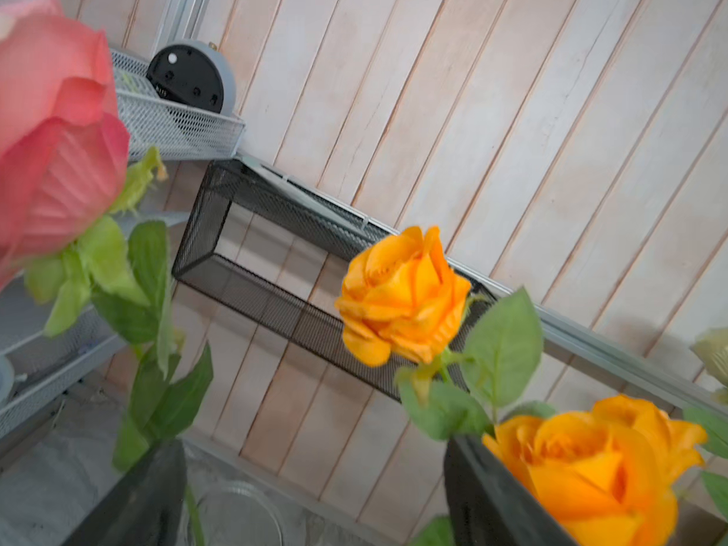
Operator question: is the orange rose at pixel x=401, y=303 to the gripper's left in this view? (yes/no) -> no
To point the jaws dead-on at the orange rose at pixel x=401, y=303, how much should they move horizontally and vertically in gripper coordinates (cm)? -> right: 3.9, then down: 2.3
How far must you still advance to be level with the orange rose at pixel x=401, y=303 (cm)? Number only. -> 8.2
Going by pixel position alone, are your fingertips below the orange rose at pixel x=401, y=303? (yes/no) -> yes
